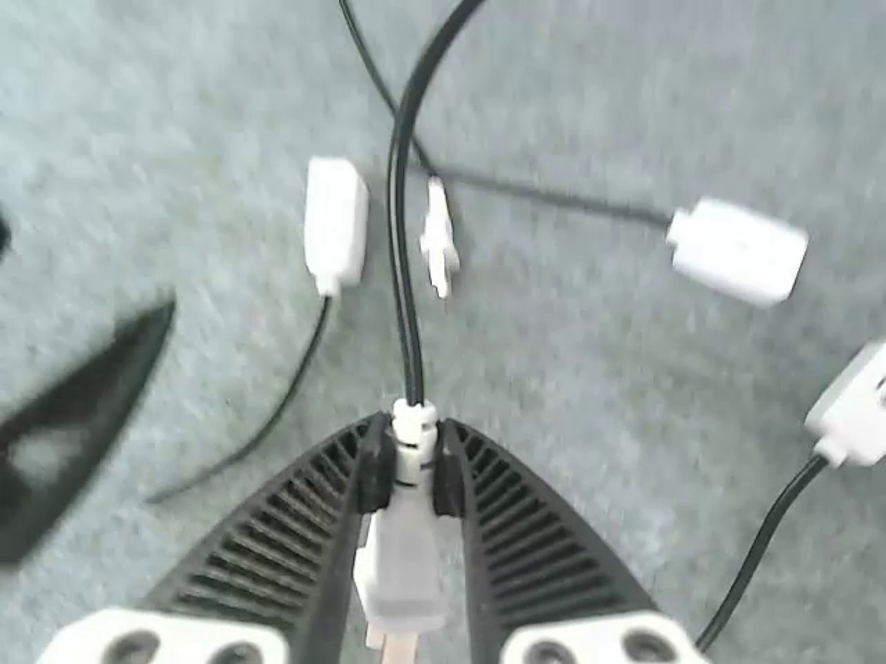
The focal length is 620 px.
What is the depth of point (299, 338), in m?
0.297
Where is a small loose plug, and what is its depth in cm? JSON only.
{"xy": [439, 242], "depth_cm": 28.1}
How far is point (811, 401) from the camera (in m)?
0.279
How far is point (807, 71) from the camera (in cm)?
30.7
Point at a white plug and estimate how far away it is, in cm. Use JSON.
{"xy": [403, 555], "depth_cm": 12.6}
